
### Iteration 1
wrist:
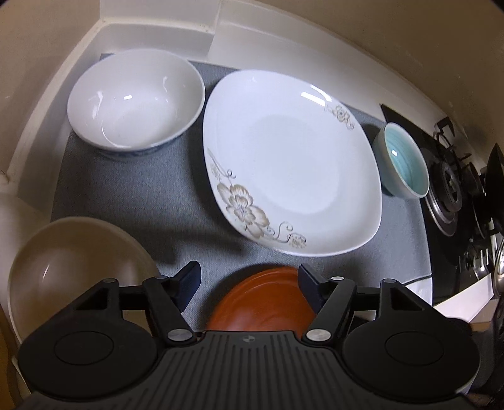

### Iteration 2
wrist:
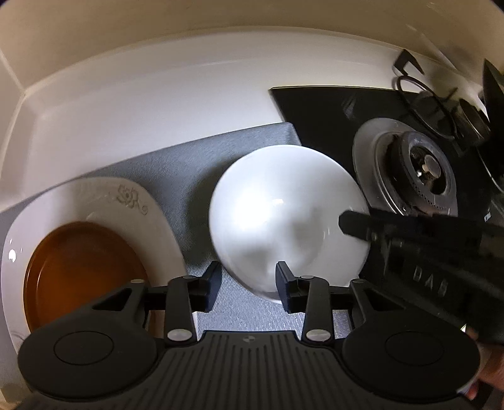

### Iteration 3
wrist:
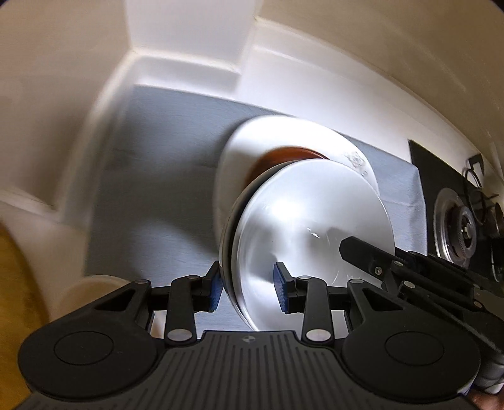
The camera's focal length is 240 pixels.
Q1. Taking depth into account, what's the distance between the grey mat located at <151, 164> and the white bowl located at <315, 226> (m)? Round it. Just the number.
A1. 0.19

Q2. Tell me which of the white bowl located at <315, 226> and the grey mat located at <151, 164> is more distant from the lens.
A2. grey mat

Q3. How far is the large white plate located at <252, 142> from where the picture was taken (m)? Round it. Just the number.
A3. 0.26

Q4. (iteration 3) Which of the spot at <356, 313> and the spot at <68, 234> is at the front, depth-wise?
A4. spot at <356, 313>

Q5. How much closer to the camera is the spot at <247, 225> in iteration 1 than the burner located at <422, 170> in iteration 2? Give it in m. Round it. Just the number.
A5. 0.04

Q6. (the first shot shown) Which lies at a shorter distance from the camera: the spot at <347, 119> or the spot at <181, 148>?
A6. spot at <181, 148>

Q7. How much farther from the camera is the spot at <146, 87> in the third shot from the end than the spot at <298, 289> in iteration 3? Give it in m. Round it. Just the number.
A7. 0.09

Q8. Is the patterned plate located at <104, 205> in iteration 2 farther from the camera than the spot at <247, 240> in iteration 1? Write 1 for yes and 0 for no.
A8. 0

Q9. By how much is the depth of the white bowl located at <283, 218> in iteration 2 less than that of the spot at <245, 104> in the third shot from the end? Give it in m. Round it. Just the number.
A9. 0.07

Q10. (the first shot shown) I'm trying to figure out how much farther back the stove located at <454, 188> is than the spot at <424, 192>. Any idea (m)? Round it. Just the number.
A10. 0.08

